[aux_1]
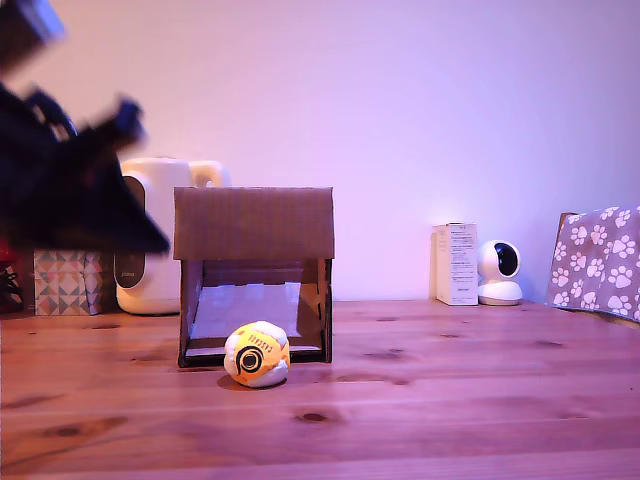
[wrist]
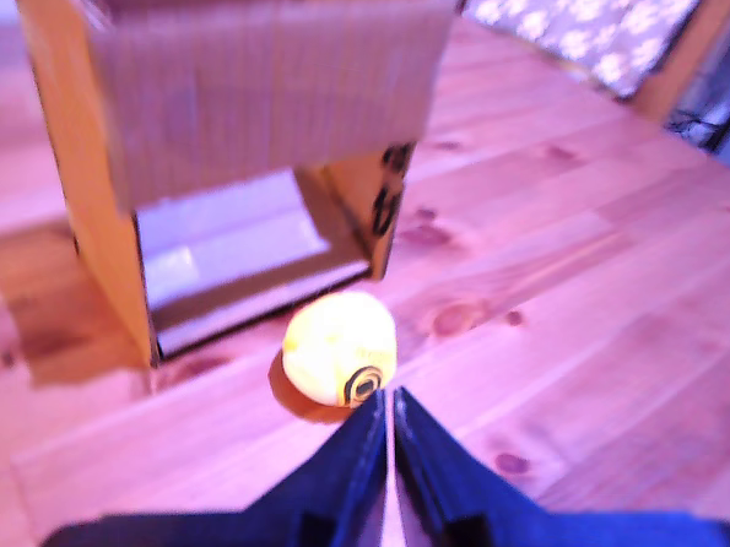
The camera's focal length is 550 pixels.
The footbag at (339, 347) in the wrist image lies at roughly 0.237 m from the camera.
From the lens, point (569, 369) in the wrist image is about 0.294 m away.
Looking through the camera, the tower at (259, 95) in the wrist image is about 0.204 m away.
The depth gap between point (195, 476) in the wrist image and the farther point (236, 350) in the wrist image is 0.044 m.
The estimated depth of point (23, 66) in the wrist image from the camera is 0.418 m.
